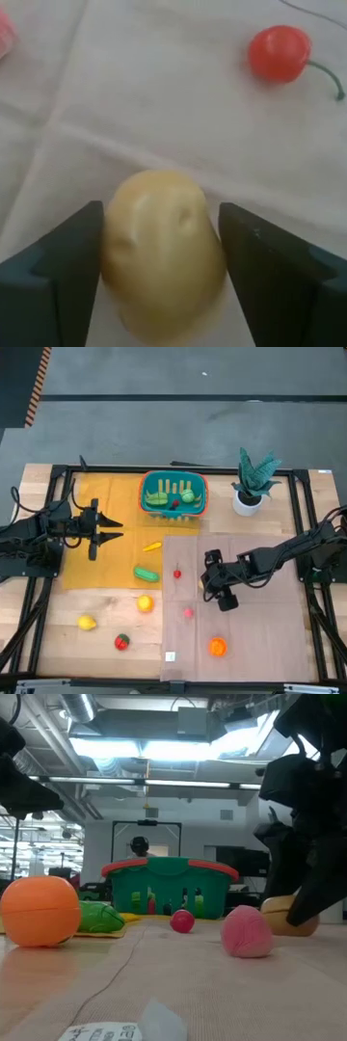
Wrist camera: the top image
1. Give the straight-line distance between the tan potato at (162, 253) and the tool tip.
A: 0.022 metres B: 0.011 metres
A
